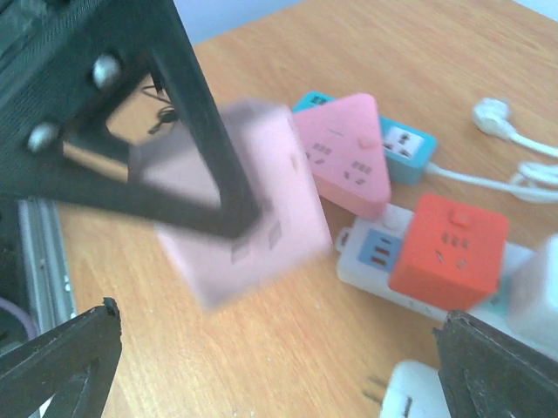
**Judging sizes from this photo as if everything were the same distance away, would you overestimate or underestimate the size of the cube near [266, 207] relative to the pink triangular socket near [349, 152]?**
Overestimate.

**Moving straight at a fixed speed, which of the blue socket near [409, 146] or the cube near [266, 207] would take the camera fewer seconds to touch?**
The cube.

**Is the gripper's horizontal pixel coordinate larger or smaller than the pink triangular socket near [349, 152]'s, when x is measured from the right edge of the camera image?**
Larger.

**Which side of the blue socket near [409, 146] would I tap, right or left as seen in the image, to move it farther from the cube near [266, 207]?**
Left.

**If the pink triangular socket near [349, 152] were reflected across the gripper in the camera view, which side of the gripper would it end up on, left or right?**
Left.

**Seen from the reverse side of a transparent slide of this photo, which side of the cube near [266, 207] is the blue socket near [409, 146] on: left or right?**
Left.

